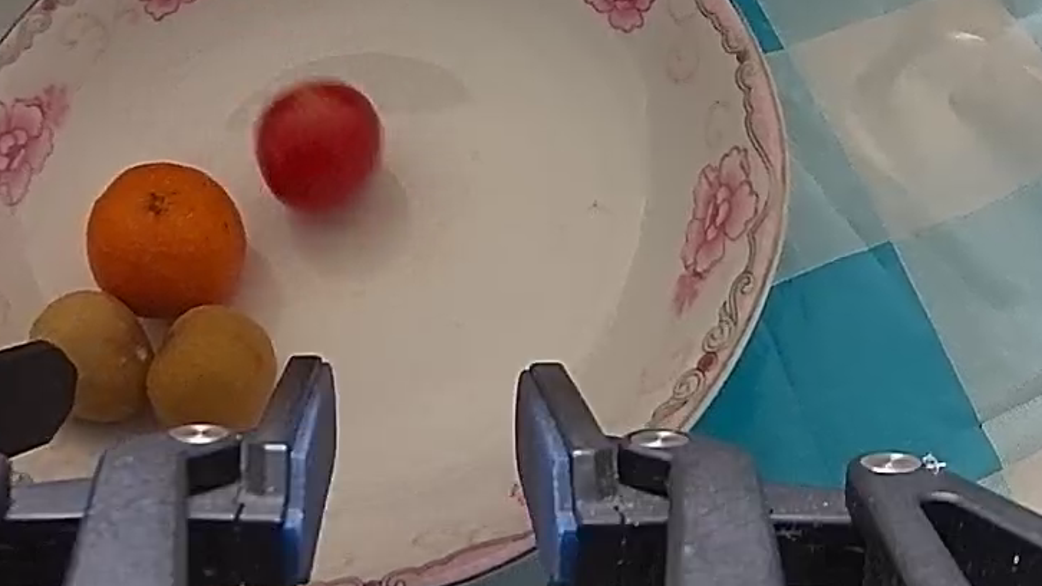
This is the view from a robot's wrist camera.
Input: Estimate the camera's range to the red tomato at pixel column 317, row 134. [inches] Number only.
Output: 8.9
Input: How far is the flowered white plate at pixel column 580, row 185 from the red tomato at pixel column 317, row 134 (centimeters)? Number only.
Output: 5.8
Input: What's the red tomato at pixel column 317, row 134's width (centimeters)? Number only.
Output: 2.7
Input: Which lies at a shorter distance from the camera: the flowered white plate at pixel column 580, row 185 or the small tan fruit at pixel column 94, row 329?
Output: small tan fruit
